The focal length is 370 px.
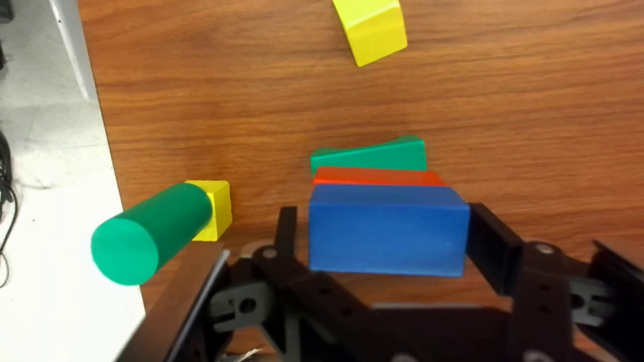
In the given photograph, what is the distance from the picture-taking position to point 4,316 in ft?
3.759

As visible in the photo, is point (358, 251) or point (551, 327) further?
point (358, 251)

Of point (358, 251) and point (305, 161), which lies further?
point (305, 161)

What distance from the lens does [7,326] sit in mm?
1154

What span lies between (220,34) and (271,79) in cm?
3.9

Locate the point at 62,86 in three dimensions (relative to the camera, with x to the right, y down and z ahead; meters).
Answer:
(-0.679, -0.249, 0.959)

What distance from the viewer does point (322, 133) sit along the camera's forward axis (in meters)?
0.224

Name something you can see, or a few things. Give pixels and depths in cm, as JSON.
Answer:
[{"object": "yellow block", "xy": [220, 210], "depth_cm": 21.8}, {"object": "blue block", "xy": [387, 234], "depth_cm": 13.9}, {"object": "orange-red block", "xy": [377, 175], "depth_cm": 17.6}, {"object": "green cylinder", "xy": [150, 231], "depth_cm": 14.9}]

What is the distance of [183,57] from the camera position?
0.220 meters

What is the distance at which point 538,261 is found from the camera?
0.114m

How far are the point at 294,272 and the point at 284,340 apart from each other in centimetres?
1.9

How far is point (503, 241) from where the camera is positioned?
132 millimetres

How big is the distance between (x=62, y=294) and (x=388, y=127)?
1264mm

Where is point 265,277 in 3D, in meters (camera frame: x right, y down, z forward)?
(-0.017, 0.028, 0.108)

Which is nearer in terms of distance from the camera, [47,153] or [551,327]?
[551,327]

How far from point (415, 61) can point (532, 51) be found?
6.3cm

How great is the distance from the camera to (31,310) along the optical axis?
1131mm

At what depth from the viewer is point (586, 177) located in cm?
21.7
